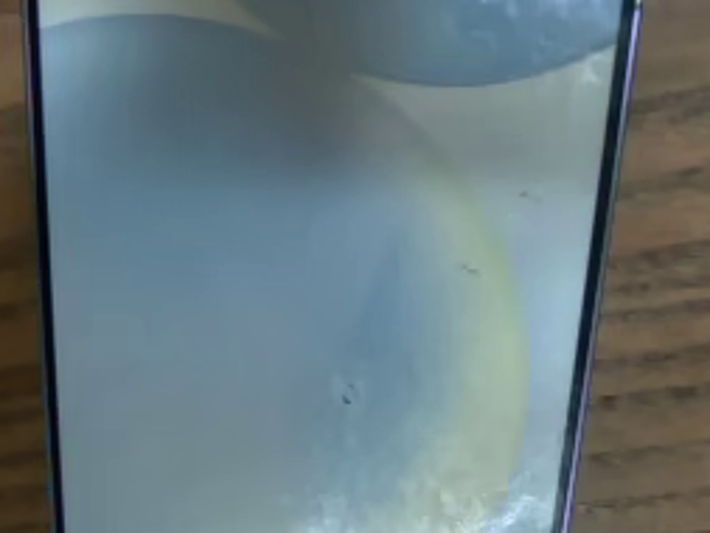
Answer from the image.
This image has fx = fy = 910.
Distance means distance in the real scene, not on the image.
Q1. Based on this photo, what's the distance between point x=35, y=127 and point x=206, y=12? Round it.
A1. 3 cm

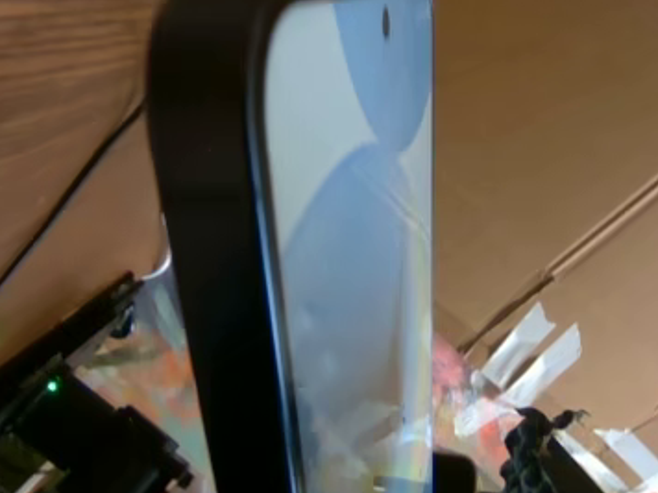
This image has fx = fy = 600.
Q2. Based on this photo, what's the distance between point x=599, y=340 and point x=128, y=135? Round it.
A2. 84 cm

